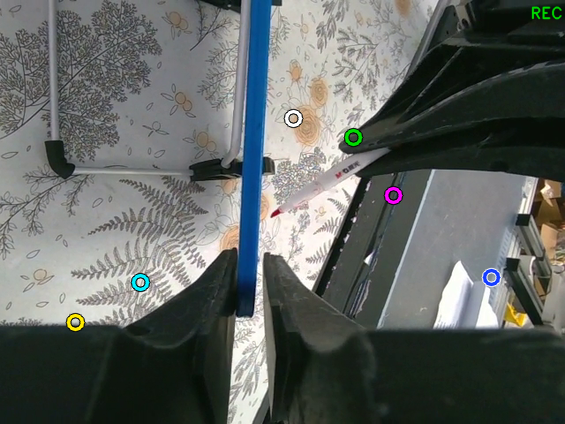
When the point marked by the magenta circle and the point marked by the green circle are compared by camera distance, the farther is the point marked by the magenta circle.
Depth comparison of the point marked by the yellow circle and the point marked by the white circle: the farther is the point marked by the white circle.
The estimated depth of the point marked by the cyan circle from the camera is 27.9 cm.
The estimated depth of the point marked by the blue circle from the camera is 78.3 cm.
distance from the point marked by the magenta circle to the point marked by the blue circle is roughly 40.5 cm
